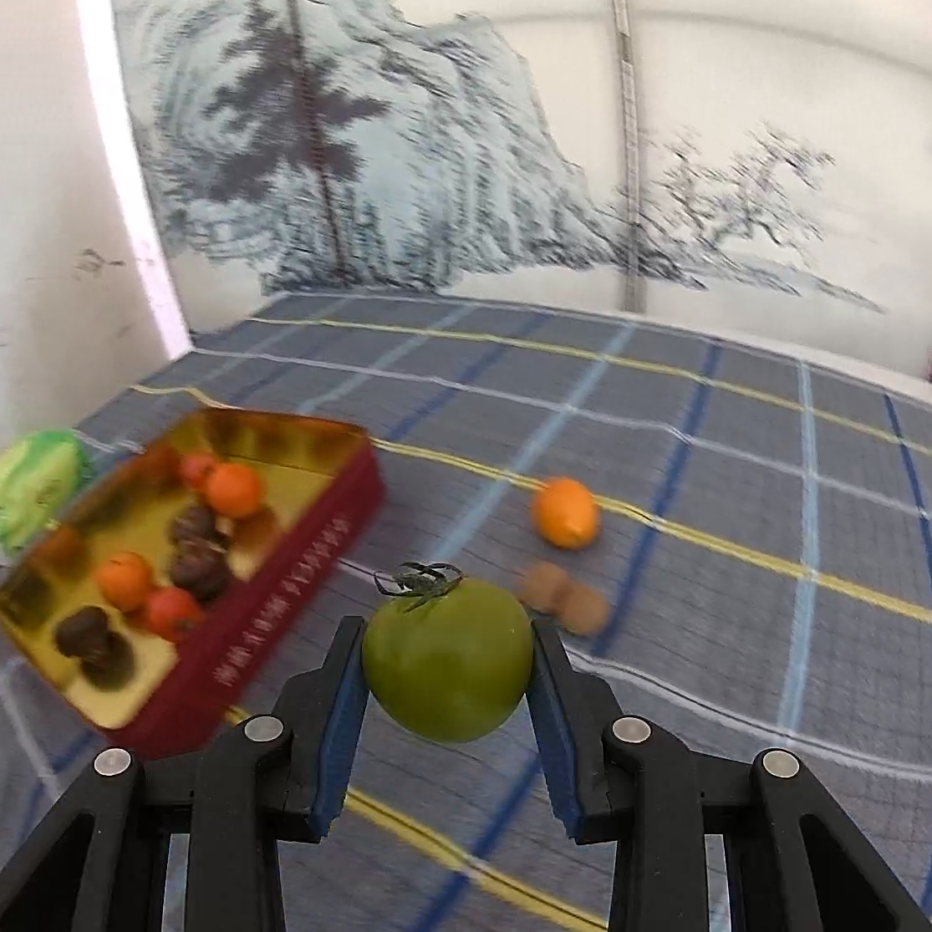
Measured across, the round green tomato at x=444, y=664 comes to 3.7 cm.
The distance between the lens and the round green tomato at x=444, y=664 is 10.0 cm.
